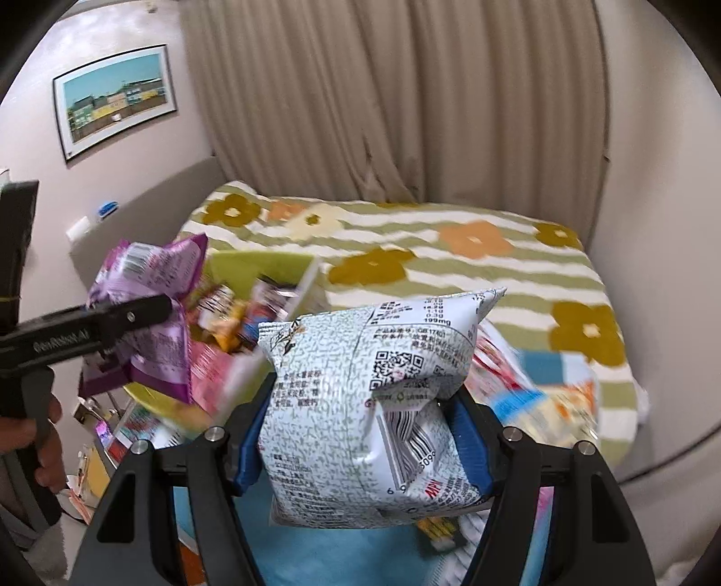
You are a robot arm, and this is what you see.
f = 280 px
From the lens, the bed at [450, 252] is about 36 inches away.
When pixel [554, 404] and pixel [566, 336] are compared by camera distance, the farther is pixel [566, 336].
The estimated depth of pixel [303, 512] from the camera is 3 inches.
The camera depth at pixel [579, 269] is 30 inches.
Pixel [236, 158] appears at a camera distance of 55 inches.
